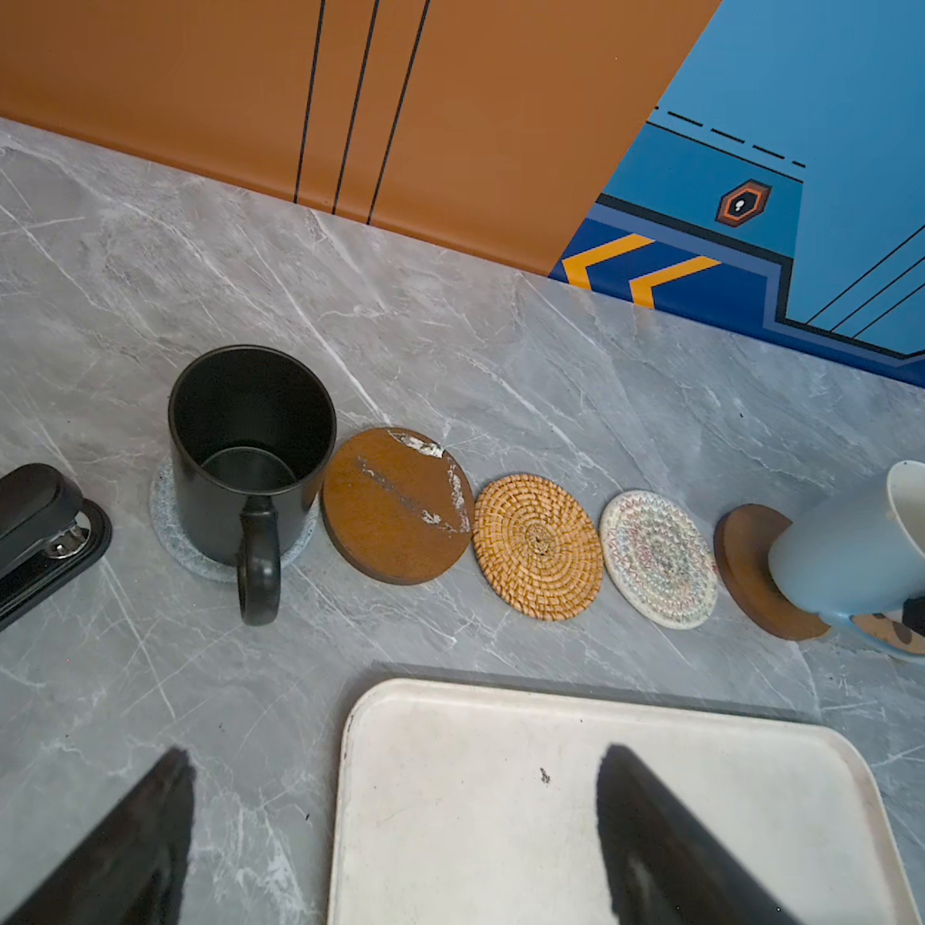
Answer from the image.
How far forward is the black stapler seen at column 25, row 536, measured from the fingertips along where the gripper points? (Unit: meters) 0.16
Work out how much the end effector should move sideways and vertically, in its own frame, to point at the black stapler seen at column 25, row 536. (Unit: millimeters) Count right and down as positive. (-175, 53)
